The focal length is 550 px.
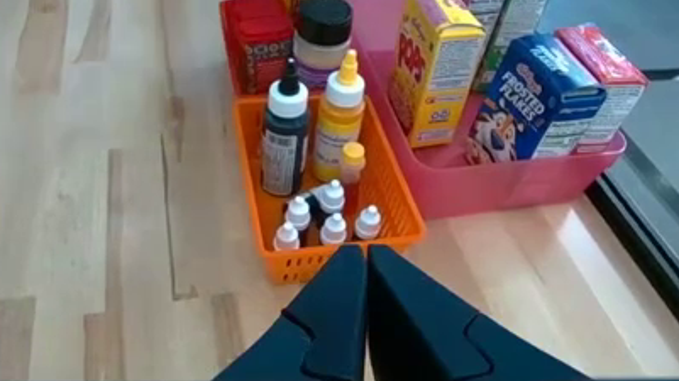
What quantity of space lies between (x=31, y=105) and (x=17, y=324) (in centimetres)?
21.8

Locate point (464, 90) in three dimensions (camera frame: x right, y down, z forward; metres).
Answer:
(0.104, -0.084, 0.460)

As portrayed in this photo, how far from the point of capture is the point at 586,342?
39.7cm

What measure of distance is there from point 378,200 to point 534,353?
0.350 m

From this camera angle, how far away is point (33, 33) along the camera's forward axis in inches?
21.51

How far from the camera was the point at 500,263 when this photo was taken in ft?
1.419

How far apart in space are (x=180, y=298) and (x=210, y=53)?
11.29 inches

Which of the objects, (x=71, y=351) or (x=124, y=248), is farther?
(x=124, y=248)

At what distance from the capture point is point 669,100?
2165 mm

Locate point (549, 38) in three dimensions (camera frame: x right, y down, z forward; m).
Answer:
(0.158, -0.115, 0.417)

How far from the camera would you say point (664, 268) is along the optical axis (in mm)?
433

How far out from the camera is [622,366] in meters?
0.388

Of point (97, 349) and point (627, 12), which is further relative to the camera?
point (627, 12)

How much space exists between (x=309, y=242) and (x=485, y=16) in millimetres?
260

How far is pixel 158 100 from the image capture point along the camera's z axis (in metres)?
0.506

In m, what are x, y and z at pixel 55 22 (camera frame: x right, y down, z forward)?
(-0.299, -0.176, 0.562)

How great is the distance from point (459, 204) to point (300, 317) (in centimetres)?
38.3

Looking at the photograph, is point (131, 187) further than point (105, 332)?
Yes

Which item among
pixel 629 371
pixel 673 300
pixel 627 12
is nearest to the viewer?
pixel 629 371

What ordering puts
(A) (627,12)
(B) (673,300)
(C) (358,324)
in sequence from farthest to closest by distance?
(A) (627,12) > (B) (673,300) > (C) (358,324)

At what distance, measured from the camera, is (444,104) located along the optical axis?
468 millimetres

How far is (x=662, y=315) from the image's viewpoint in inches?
16.52

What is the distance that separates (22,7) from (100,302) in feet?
1.264
